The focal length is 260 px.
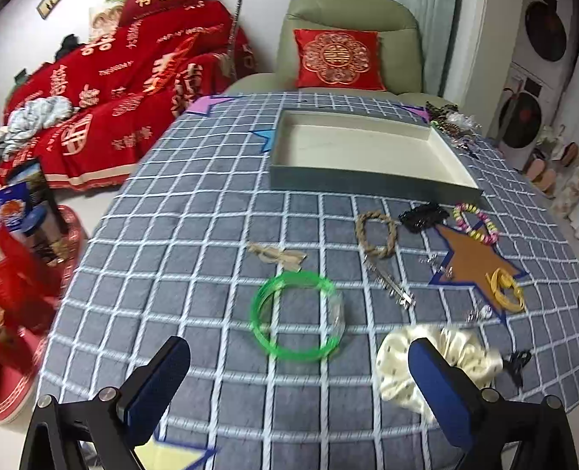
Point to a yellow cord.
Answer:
(505, 295)

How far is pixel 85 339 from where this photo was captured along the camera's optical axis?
0.178 meters

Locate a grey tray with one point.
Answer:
(373,184)

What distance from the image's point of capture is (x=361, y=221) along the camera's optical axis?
27.2cm

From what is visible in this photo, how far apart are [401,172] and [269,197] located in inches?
7.70

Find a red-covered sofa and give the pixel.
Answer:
[126, 93]

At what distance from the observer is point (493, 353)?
0.125 meters

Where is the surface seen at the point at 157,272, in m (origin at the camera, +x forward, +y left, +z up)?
(0.234, 0.131, -0.034)

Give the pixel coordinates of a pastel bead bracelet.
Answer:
(476, 223)

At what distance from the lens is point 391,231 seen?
0.264 metres

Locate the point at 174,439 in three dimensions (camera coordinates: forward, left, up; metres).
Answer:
(0.130, 0.085, -0.142)

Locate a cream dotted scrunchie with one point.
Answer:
(456, 362)

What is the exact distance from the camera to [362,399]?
156 millimetres

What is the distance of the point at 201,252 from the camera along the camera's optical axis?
0.252 m

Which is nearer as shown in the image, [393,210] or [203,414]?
[203,414]

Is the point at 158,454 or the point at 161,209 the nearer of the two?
the point at 158,454

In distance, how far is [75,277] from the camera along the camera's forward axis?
0.224 meters

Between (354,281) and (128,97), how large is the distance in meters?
1.492

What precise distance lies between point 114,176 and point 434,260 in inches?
58.45

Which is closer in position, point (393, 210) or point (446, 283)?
point (446, 283)

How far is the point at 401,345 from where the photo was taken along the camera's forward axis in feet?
0.546

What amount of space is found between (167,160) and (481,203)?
499mm

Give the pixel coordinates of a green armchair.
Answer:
[351, 11]
